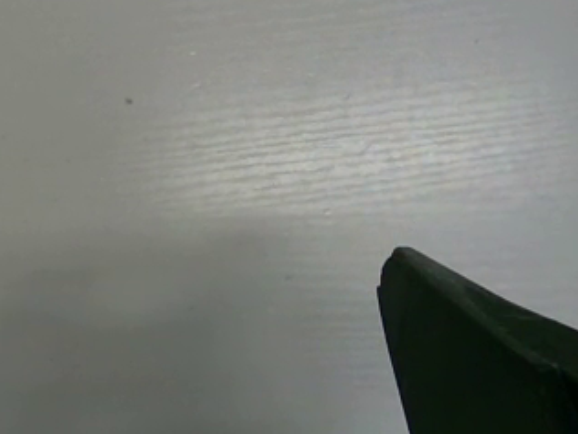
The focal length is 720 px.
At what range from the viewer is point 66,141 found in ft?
0.812

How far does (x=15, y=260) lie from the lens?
246 mm

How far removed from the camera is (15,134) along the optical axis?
246 mm

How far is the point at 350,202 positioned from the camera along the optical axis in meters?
0.255

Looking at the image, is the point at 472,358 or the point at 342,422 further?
the point at 342,422

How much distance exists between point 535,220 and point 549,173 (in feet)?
0.056

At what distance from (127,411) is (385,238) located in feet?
0.350

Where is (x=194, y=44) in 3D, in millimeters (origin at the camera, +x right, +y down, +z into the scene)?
(-34, -61, 251)

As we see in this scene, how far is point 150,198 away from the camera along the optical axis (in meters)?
0.250

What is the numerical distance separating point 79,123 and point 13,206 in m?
0.038

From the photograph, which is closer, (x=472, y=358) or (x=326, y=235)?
(x=472, y=358)

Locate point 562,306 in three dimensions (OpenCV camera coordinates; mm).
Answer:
(91, 29, 260)

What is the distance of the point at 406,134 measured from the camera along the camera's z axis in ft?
0.843

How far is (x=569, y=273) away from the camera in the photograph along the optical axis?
26.1cm

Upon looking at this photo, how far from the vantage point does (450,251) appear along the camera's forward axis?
10.15 inches

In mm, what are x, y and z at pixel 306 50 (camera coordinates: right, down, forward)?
(6, -59, 254)

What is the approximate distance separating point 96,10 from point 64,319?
11.1cm

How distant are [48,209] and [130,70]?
2.27 inches

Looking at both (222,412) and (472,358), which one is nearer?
(472,358)

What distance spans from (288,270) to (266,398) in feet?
0.145

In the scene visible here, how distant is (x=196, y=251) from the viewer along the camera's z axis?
25.1 cm
